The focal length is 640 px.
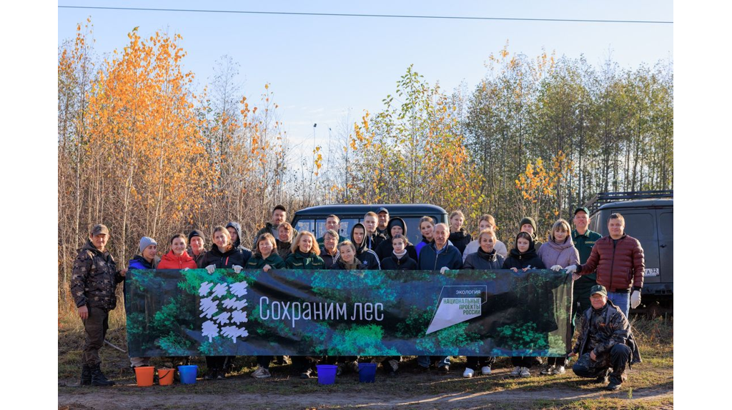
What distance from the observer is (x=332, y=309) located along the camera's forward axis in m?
7.90

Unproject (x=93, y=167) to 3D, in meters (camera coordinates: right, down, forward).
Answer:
(-7.47, -1.03, 17.58)

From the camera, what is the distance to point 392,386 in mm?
7465

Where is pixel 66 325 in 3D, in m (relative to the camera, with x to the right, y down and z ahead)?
(-5.29, 2.13, 11.34)

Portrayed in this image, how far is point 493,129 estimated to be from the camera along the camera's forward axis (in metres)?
27.6

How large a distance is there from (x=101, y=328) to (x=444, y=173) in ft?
40.5

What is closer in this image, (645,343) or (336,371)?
(336,371)

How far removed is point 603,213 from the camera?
12289 millimetres

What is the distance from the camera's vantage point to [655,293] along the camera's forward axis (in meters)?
11.7

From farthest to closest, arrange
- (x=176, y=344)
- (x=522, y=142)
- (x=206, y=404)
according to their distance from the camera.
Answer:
(x=522, y=142) → (x=176, y=344) → (x=206, y=404)

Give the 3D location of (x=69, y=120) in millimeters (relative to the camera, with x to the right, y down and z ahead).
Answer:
(-8608, -2461, 18641)

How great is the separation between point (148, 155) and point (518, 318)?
1214cm

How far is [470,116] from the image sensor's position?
27750mm

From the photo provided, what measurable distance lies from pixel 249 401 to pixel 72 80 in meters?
14.9

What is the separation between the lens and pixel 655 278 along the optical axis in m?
11.7

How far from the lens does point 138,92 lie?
16.5 meters

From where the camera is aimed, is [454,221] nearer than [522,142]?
Yes

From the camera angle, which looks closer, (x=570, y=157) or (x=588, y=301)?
(x=588, y=301)

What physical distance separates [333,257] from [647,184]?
2521 cm

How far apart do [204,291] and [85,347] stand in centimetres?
158

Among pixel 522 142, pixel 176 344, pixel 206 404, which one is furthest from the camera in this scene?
pixel 522 142

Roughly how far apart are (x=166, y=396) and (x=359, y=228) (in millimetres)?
3131

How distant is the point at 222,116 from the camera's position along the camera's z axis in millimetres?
21609
